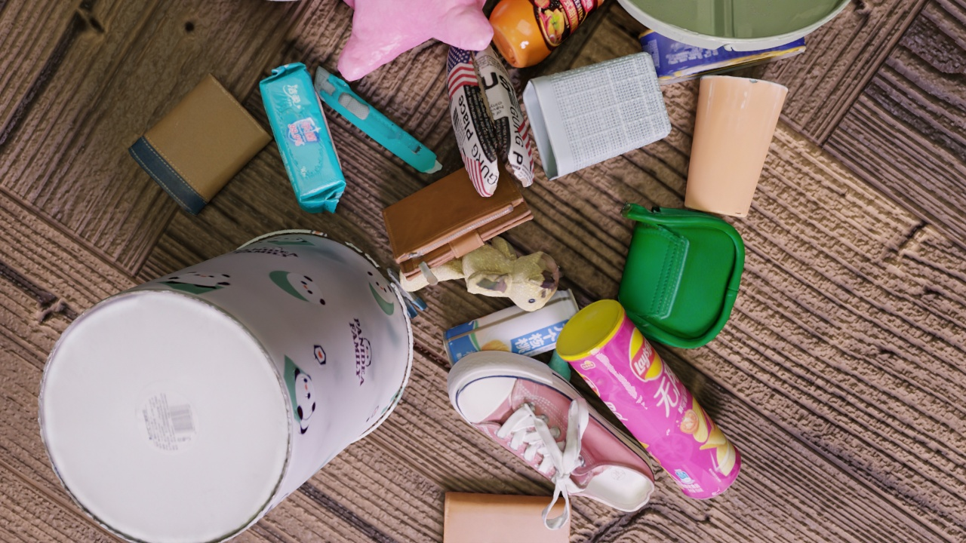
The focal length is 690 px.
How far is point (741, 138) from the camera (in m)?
0.62
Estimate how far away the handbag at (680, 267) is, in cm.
66.7
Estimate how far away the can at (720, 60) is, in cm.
64.4
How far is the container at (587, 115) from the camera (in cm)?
64.6
